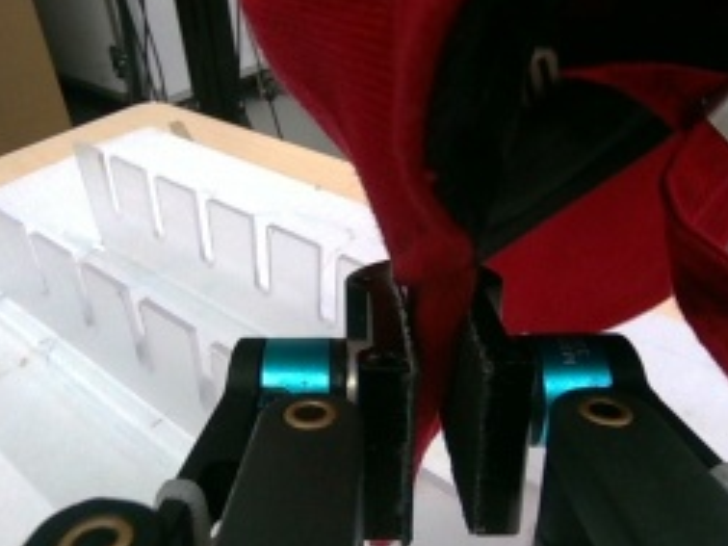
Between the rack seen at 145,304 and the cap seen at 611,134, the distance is 165 mm.
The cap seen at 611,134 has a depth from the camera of 114 mm.
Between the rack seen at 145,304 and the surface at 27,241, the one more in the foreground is the rack seen at 145,304.
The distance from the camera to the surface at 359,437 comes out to 66 mm.
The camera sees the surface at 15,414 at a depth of 268 mm.
